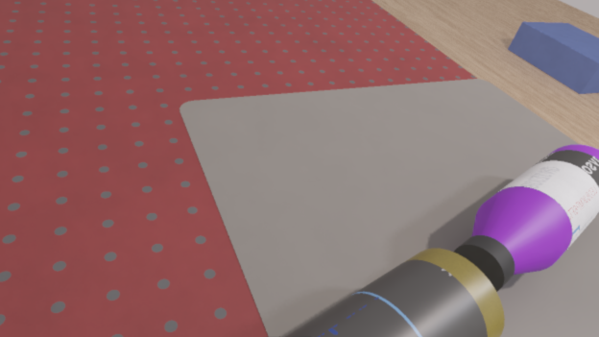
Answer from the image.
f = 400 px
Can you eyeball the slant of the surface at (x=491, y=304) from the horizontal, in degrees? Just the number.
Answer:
36
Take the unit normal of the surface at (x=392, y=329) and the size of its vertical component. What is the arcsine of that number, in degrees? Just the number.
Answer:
89
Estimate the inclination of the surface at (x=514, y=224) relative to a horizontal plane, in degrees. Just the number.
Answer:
23
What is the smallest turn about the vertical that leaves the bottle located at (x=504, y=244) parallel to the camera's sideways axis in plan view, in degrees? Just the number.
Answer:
40
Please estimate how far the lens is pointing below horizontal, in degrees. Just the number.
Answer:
39
